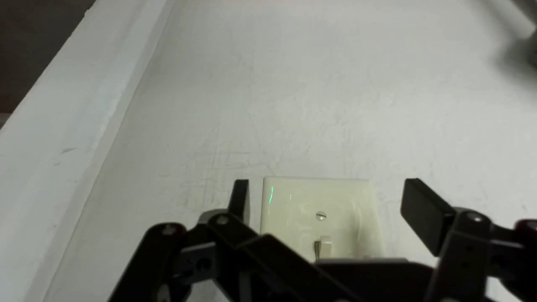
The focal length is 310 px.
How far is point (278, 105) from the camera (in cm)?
27.2
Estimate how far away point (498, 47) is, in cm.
32.7
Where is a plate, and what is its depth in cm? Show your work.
Pixel: (308, 201)
Endpoints: (260, 218), (379, 222)
Apparent span = sqrt((379 - 260)^2 + (222 - 218)^2) = 119 px
Physical span ≈ 7.9 cm
Distance = focal length * physical span / apparent span = 310 * 7.9 / 119 = 20.6 cm
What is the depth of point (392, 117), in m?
0.265
